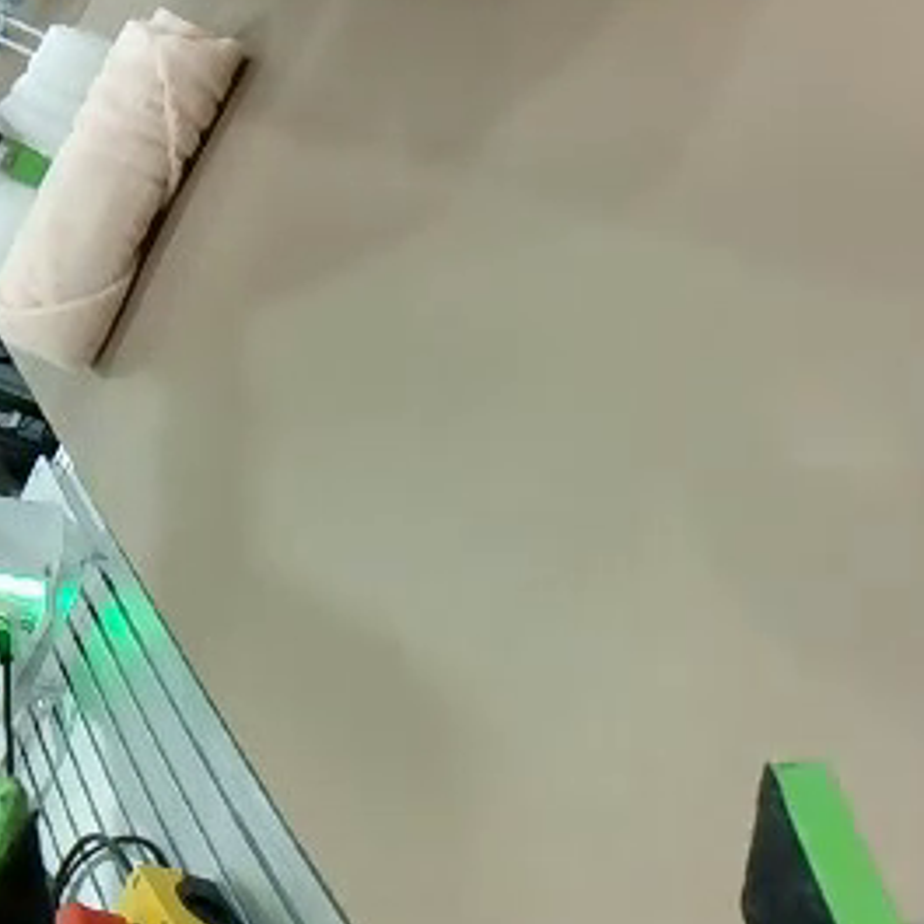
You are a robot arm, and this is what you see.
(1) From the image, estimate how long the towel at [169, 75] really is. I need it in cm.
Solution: About 21.8cm, I think.
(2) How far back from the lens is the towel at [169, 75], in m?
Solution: It's 0.684m away.
